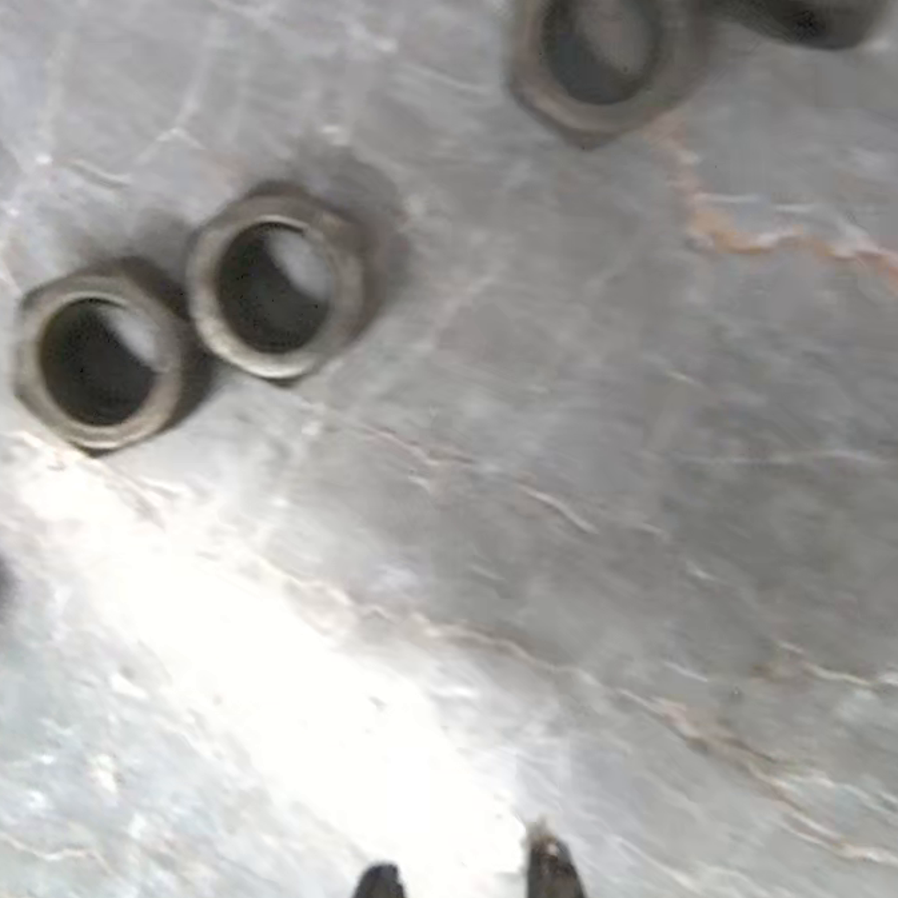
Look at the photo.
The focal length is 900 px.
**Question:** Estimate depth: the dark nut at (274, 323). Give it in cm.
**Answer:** 11.7 centimeters, roughly.

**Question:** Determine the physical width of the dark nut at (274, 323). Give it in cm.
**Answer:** Looks like 2.2 centimeters.

